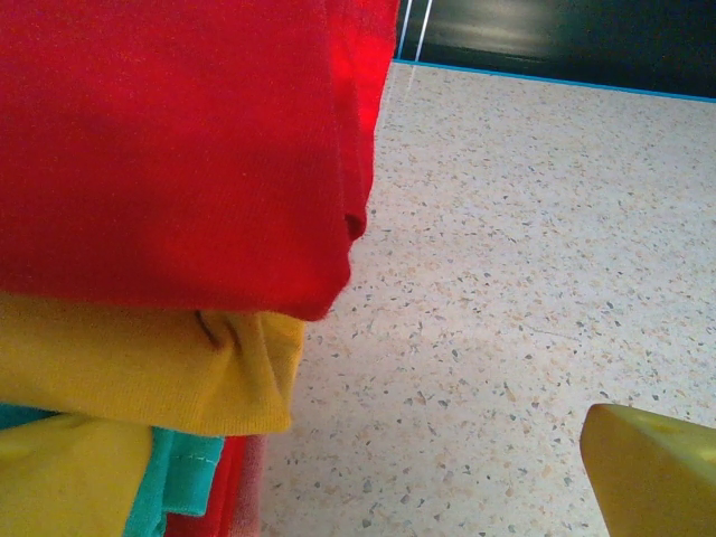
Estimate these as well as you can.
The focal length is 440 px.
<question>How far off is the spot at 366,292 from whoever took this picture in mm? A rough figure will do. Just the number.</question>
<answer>213</answer>
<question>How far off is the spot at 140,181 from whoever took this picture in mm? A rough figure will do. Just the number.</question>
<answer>65</answer>
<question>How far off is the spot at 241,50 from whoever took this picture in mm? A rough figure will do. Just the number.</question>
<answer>93</answer>
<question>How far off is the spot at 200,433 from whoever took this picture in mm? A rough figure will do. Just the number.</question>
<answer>78</answer>
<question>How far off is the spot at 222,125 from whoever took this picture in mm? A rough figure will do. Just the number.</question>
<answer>76</answer>
